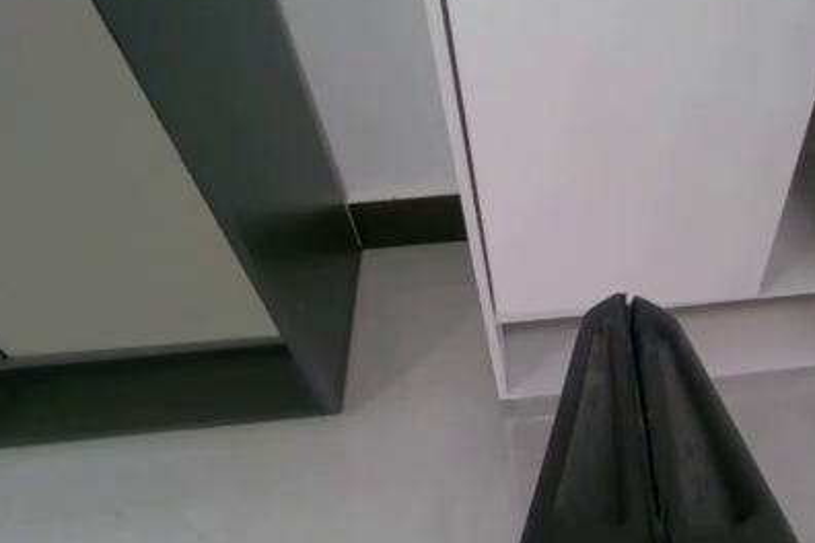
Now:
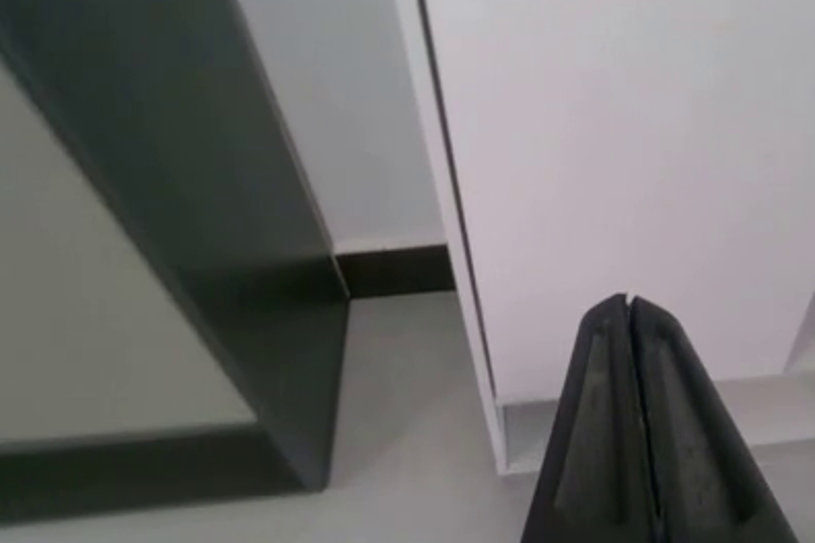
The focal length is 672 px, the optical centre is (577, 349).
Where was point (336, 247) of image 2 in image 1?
[349, 197]
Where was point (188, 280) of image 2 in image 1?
[224, 196]
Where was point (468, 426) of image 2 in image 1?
[472, 361]
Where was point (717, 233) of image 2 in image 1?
[690, 152]
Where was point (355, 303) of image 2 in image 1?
[366, 253]
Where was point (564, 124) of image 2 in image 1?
[552, 44]
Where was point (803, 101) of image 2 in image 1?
[760, 24]
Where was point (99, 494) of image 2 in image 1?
[136, 416]
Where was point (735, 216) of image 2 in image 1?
[706, 136]
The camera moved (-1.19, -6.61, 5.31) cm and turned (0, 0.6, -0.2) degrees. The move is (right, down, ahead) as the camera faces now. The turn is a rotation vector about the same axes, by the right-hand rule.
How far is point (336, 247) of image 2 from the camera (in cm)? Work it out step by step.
Same point in image 1: (349, 197)
Lens distortion: small
Without the rotation = (349, 197) rotated by (0, -0.6, 0.2) degrees = (342, 196)
Disparity in y = 196 - 247 = -51 px
Pixels from centre = 196 - 349 = -153 px
Depth = (focal length * move down - pixels from centre * move ahead) / disparity = (672 * (-6.61) - (-153) * 5.31) / (-51) = (-4441.92 - (-812.43)) / (-51) = -3629.49 / (-51) = 71.2 cm
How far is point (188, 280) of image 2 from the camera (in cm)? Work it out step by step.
Same point in image 1: (224, 196)
Lens distortion: small
Without the rotation = (224, 196) rotated by (0, -0.6, 0.2) degrees = (216, 194)
Disparity in y = 194 - 280 = -86 px
Pixels from centre = 194 - 349 = -155 px
Depth = (focal length * move down - pixels from centre * move ahead) / disparity = (672 * (-6.61) - (-155) * 5.31) / (-86) = (-4441.92 - (-823.05)) / (-86) = -3618.87 / (-86) = 42.1 cm
